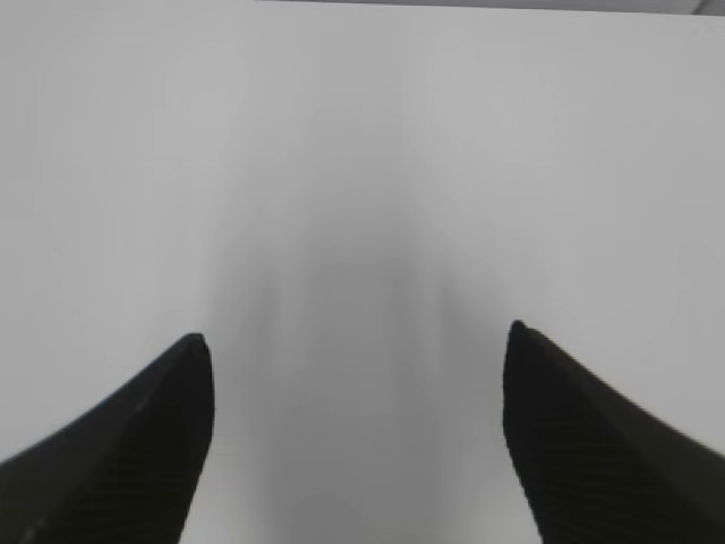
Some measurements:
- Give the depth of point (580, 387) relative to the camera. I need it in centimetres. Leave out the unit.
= 9.4
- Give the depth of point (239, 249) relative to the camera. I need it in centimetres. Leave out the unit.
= 21.5
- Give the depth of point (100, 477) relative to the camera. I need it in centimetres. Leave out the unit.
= 6.9
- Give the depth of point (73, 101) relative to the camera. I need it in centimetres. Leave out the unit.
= 23.6
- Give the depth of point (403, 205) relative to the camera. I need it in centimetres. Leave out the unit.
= 22.7
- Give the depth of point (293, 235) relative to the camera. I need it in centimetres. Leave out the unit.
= 21.9
